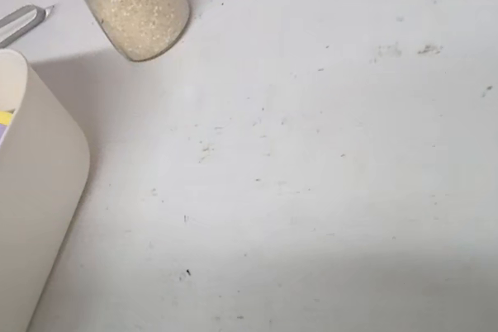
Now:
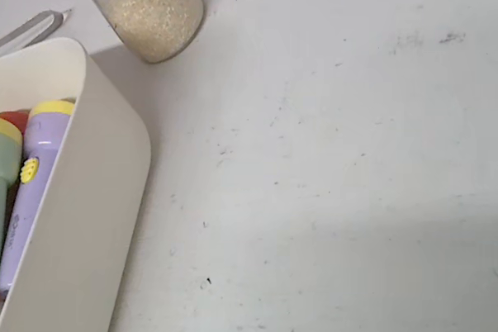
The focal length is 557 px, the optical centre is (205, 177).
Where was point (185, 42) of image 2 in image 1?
[170, 42]
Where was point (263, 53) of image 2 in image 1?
[247, 56]
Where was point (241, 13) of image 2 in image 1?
[227, 17]
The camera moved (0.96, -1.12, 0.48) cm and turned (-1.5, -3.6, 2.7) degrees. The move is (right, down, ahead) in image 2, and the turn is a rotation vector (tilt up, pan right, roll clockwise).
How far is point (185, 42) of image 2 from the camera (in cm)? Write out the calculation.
Same point in image 1: (170, 42)
Lens distortion: small, but non-square pixels can throw off triangulation
Depth by eye ≈ 39.0 cm
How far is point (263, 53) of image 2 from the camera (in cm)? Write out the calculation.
Same point in image 1: (247, 56)
Lens distortion: small, but non-square pixels can throw off triangulation
Depth by eye ≈ 34.6 cm
